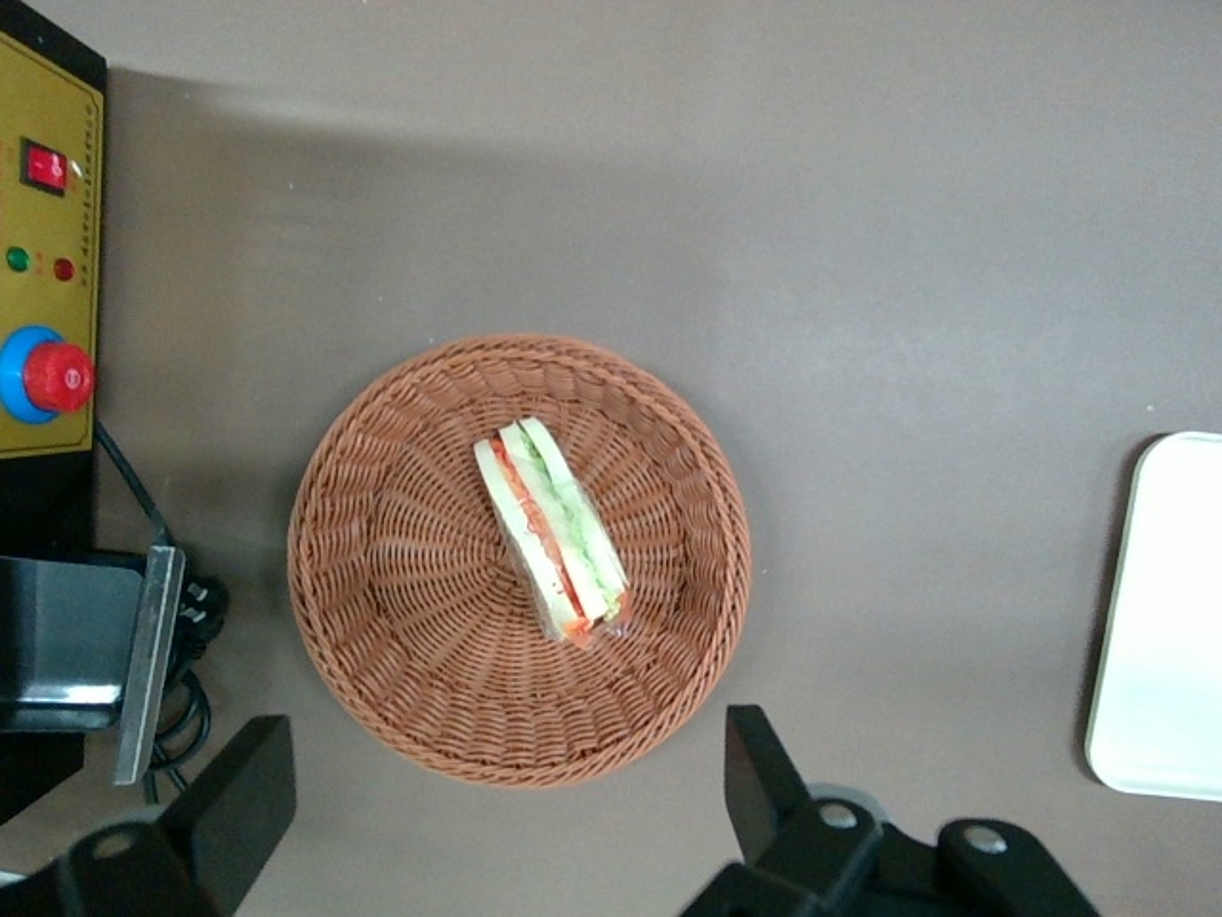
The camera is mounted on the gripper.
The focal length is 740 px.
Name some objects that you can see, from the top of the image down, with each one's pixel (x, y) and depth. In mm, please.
1. yellow control box: [50, 119], 436 mm
2. wrapped sandwich: [573, 570], 413 mm
3. brown wicker basket: [409, 604], 513 mm
4. white tray: [1156, 726], 537 mm

